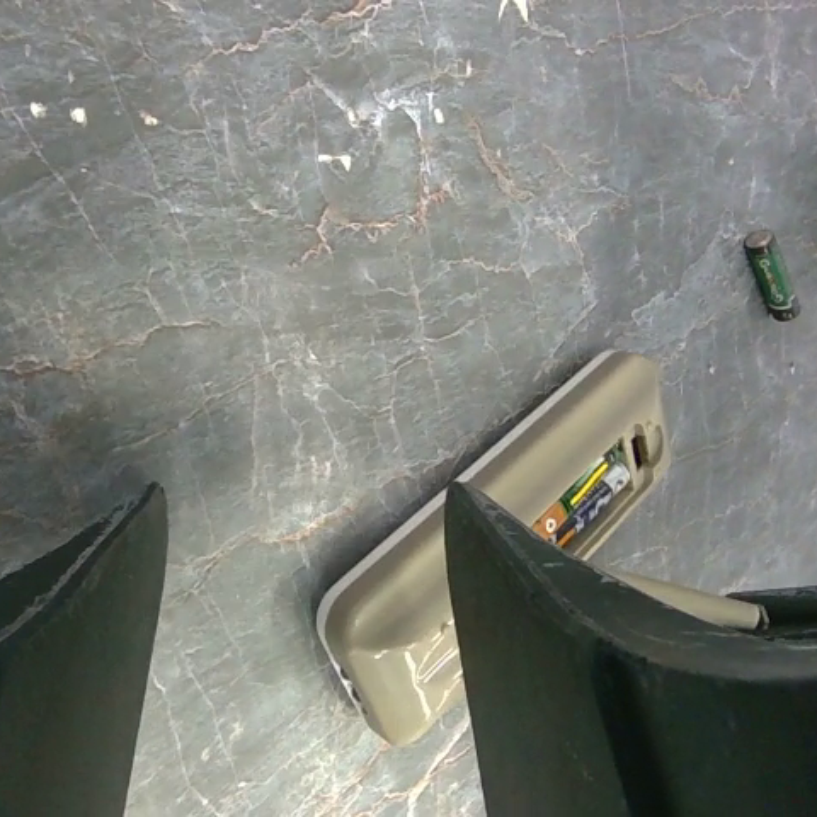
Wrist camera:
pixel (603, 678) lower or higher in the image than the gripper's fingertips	lower
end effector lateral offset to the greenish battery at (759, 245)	right: 170 mm
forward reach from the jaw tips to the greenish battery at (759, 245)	139 mm
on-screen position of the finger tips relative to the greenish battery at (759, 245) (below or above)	below
